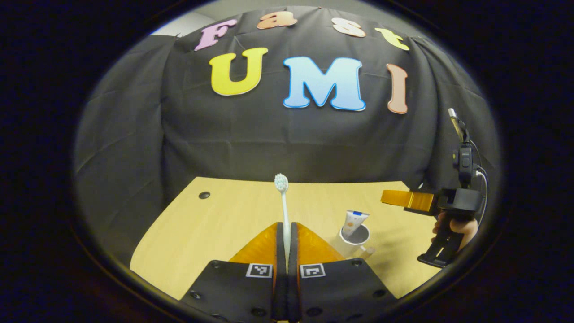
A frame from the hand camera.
I'm checking: point (181,217) further than 0.9 metres from the camera? True or false?
false
depth from camera for the cup at (354,237)
[meters] Round it.
0.32 metres
Please report the distance between the lens and point (233,89). [meters] Round it.
0.60 metres
How far away from the viewer does point (302,94) sit? [meters] Round it.
0.60 metres
Need to know if point (220,160) is further from the camera than point (256,250). True or false?
true
